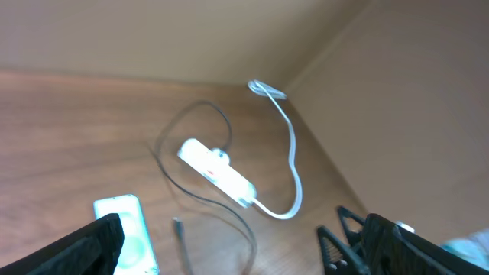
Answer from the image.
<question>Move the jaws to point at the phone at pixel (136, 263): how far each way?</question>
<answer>Correction is 172 millimeters left and 278 millimeters down.</answer>
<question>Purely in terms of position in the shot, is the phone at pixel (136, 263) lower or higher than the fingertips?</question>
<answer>In the shot, the phone at pixel (136, 263) appears lower than the fingertips.</answer>
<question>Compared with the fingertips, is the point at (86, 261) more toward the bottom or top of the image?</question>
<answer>The point at (86, 261) is nearer the bottom of the image than the fingertips.</answer>
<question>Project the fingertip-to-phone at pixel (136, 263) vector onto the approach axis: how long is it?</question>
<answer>I'd say 192 millimeters.</answer>
